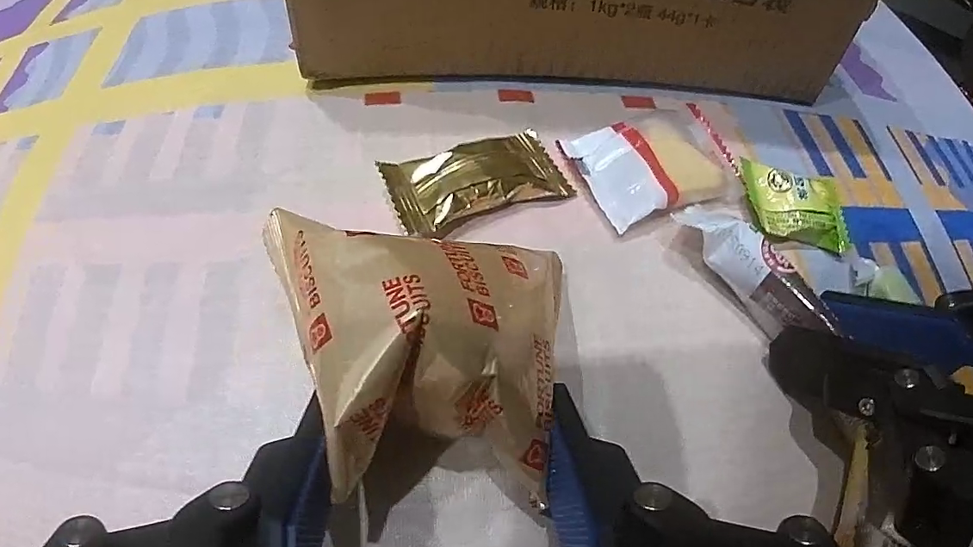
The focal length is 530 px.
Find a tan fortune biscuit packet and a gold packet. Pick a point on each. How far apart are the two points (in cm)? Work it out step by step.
Tan fortune biscuit packet: at (434, 337), depth ≈ 8.8 cm
Gold packet: at (477, 177), depth ≈ 15.5 cm
Gap in the image plane ≈ 4.0 cm
Depth gap = 15.5 - 8.8 = 6.7 cm
Distance = √(gap in the image plane² + depth gap²) = √(4.0² + 6.7²) = 7.8 cm
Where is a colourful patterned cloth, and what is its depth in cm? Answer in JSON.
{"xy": [22, 313], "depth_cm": 13.9}
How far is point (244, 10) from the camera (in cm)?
22.8
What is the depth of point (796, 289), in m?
0.123
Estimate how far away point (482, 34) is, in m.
0.173
